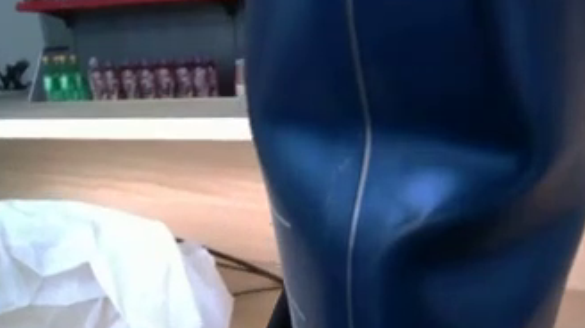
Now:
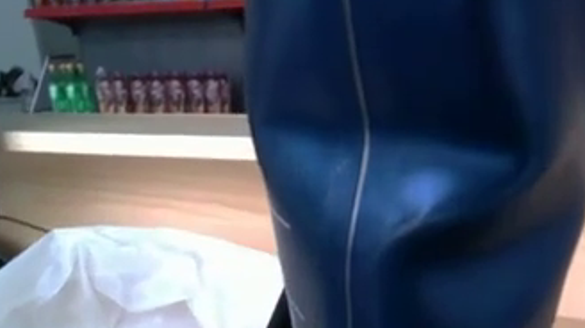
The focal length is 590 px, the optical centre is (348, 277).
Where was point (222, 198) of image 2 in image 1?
[153, 177]
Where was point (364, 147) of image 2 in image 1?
on the gripper
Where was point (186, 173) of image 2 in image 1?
[120, 155]
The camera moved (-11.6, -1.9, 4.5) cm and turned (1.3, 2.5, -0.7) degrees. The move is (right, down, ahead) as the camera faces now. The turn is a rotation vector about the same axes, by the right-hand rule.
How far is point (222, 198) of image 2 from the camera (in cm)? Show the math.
Same point in image 1: (153, 177)
Lens distortion: small
Without the rotation = (153, 177) rotated by (-1.3, -2.5, 0.7) degrees = (126, 187)
Shift in x = 126 - 222 = -96 px
Pixels from centre = 126 - 348 = -222 px
Depth = (focal length · move right - pixels from centre · move ahead) / shift = (590 · (-11.6) - (-222) · 4.5) / (-96) = (-6844 - (-999)) / (-96) = -5845 / (-96) = 60.9 cm
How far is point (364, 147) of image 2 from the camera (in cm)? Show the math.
Same point in image 1: it moves with the camera, so can't triangulate
Estimated depth ≈ 5.0 cm
